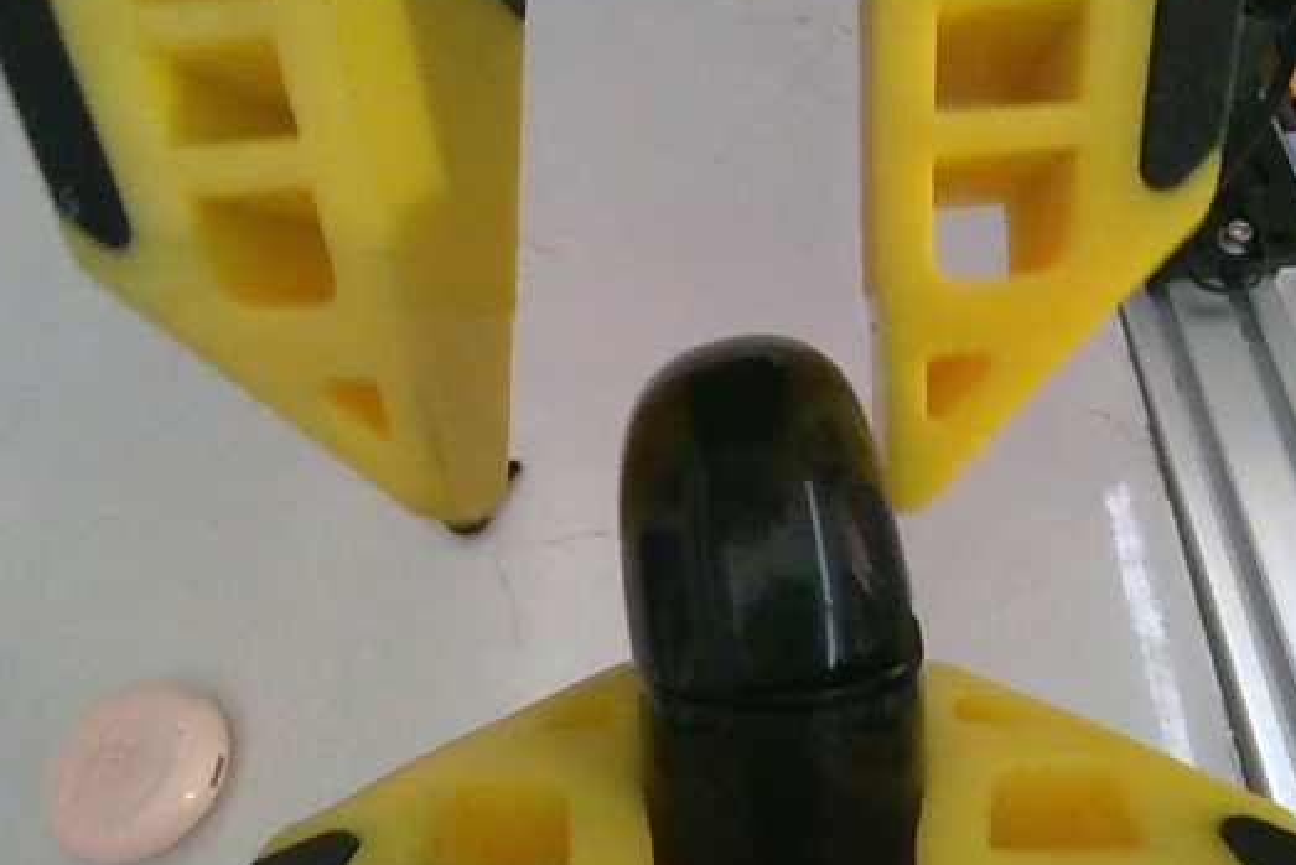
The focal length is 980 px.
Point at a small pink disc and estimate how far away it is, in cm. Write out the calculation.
Pixel: (137, 772)
Edges: (83, 719), (190, 826)
Apparent span = sqrt((190 - 83)**2 + (826 - 719)**2) = 151 px
Physical span ~ 4.6 cm
Depth = focal length * physical span / apparent span = 980 * 4.6 / 151 = 29.9 cm
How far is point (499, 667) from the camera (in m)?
0.309
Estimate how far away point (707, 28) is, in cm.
47.2
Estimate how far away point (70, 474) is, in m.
0.355
